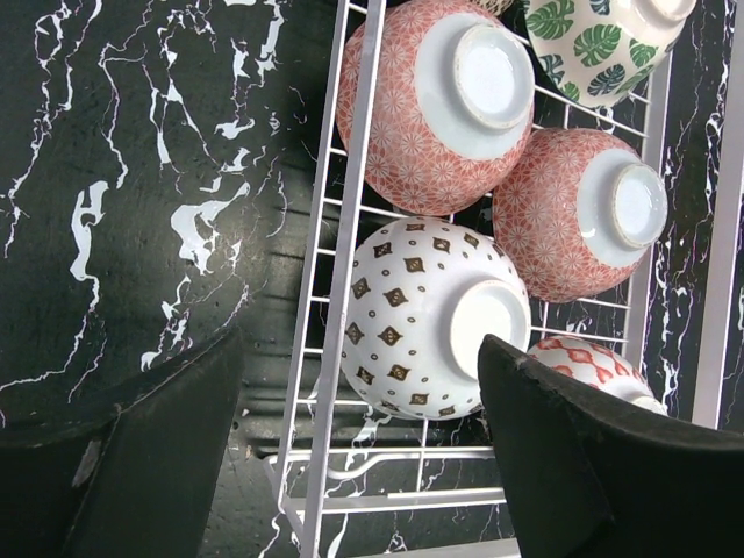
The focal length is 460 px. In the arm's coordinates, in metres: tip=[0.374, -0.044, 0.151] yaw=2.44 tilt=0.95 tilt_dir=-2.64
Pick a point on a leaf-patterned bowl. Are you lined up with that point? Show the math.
Leaf-patterned bowl: pixel (598, 47)
Where the gripper would land if it went straight down: (261, 311)
Error right in the image ≈ 0.186 m
Error up in the image ≈ 0.161 m
Image right, in the arm's axes = (cos(yaw), sin(yaw)) = (cos(2.44), sin(2.44)) = (-0.764, 0.645)
Image up, in the arm's axes = (-sin(yaw), cos(yaw)) = (-0.645, -0.764)
Move = error right × image right + error up × image up = 0.186 × (-0.764, 0.645) + 0.161 × (-0.645, -0.764) = (-0.246, -0.003) m
Target = tip + move = (0.374, -0.044) + (-0.246, -0.003) = (0.128, -0.047) m
Distance to move = √((-0.246)² + (-0.003)²) = 0.246 m
Lined up (within 0.02 m)? 0.246 ≥ 0.02, so no
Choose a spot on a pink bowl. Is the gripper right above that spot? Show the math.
Pink bowl: pixel (579, 208)
Where the gripper would land if it went straight down: (261, 311)
Error right in the image ≈ 0.154 m
Error up in the image ≈ 0.059 m
Image right, in the arm's axes = (cos(yaw), sin(yaw)) = (cos(2.44), sin(2.44)) = (-0.764, 0.645)
Image up, in the arm's axes = (-sin(yaw), cos(yaw)) = (-0.645, -0.764)
Move = error right × image right + error up × image up = 0.154 × (-0.764, 0.645) + 0.059 × (-0.645, -0.764) = (-0.156, 0.054) m
Target = tip + move = (0.374, -0.044) + (-0.156, 0.054) = (0.218, 0.010) m
Distance to move = √((-0.156)² + 0.054²) = 0.165 m
Lined up (within 0.02 m)? 0.165 ≥ 0.02, so no
